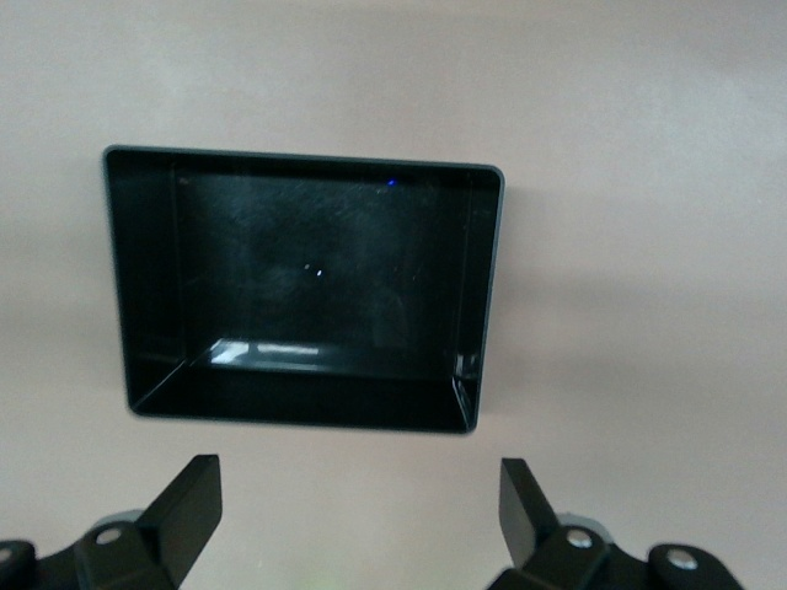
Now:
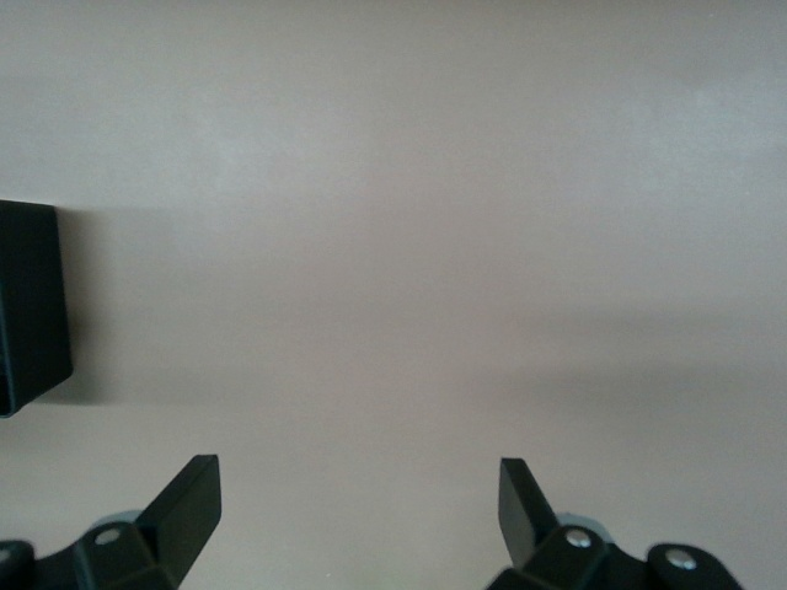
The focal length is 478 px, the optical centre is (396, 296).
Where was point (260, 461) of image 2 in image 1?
[189, 444]
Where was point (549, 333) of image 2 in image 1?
[525, 333]
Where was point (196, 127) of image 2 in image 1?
[130, 43]
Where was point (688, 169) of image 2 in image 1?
[701, 166]
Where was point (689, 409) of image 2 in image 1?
[660, 425]
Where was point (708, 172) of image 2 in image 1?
[723, 173]
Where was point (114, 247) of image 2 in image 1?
[21, 182]
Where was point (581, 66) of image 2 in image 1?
[602, 30]
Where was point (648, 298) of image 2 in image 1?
[637, 304]
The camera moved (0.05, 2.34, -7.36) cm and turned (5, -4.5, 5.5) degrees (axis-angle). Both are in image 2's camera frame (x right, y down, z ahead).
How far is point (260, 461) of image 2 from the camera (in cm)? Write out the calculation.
Match in image 1: (189, 444)
Lens distortion: small
With the camera's turn undone = (189, 444) rotated by (-5, 4.5, -5.5) degrees = (243, 504)
Disparity in y = 504 - 461 = 43 px
Pixels from centre = 504 - 296 = 208 px
Depth = (focal length * move down - pixels from centre * move ahead) / disparity = (478 * 2.34 - 208 * (-7.36)) / 43 = (1118.52 - (-1530.88)) / 43 = 2649.4 / 43 = 61.6 cm
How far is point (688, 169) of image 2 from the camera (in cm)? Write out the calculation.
Match in image 1: (701, 166)
Lens distortion: small
With the camera's turn undone = (701, 166) rotated by (-5, 4.5, -5.5) degrees = (736, 173)
Disparity in x = 736 - 688 = 48 px
Pixels from centre = 736 - 396 = 340 px
Depth = (focal length * move right - pixels from centre * move ahead) / disparity = (478 * 0.05 - 340 * (-7.36)) / 48 = (23.9 - (-2502.4)) / 48 = 2526.3 / 48 = 52.6 cm
